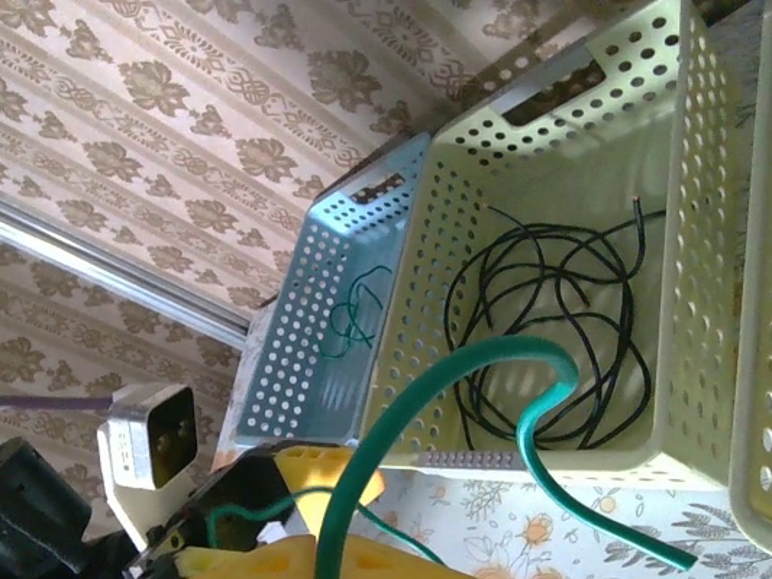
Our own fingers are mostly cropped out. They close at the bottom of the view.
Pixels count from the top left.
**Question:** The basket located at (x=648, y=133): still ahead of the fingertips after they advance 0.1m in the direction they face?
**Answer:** yes

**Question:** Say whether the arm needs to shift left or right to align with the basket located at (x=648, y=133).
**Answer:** right

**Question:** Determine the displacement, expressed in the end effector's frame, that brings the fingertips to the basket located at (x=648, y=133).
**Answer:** right: 0.238m / up: 0.041m / forward: 0.352m

